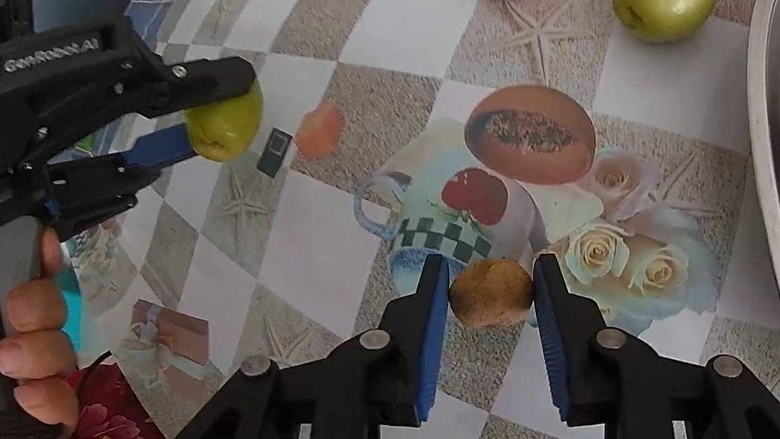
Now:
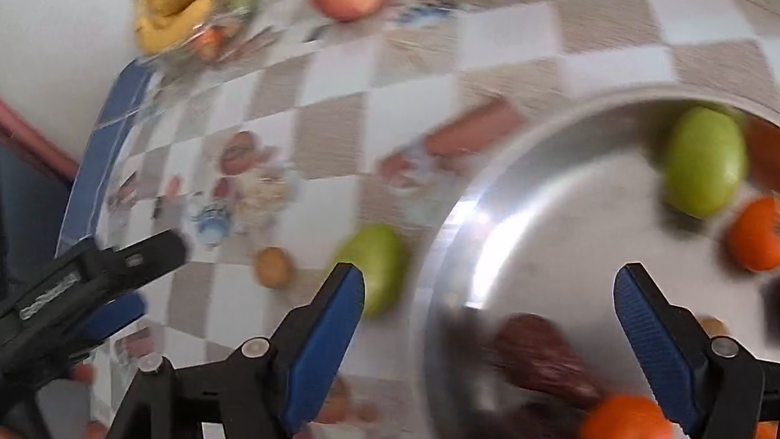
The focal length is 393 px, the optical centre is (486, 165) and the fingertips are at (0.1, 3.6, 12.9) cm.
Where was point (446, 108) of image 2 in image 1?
out of view
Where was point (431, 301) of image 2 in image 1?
[767, 43]
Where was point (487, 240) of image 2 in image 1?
out of view
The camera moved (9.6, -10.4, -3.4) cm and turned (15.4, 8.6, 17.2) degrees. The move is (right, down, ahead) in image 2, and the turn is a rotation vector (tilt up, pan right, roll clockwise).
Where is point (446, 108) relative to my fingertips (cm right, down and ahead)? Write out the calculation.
Same point in image 1: out of view, so can't triangulate
Depth: about 23.9 cm
Right of the camera = (x - centre x) * depth / focal length = (446 - 486) * 23.9 / 393 = -2.4 cm
Down from the camera = (y - centre y) * depth / focal length = (108 - 165) * 23.9 / 393 = -3.5 cm
From the fingertips = (right, down, depth) - fingertips = (-2.4, -3.5, 23.9) - (0.1, 3.6, 12.9) = (-2.5, -7.1, 11.0) cm
Between the fingers? no
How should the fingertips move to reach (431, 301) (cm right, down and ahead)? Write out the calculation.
Same point in image 1: (767, 43)
Lens distortion: too large to triangulate
Depth: about 16.7 cm
Right of the camera: about -2.4 cm
Down from the camera: about 6.1 cm
From the fingertips = (right, down, depth) - fingertips = (-2.4, 6.1, 16.7) - (0.1, 3.6, 12.9) = (-2.5, 2.5, 3.8) cm
Between the fingers? no
